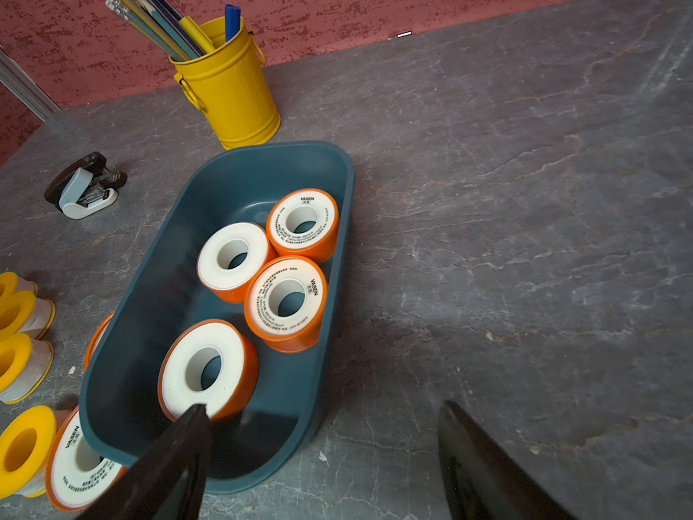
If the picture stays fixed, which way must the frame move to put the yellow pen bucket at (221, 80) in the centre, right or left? Left.
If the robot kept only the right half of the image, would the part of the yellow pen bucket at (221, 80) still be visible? No.
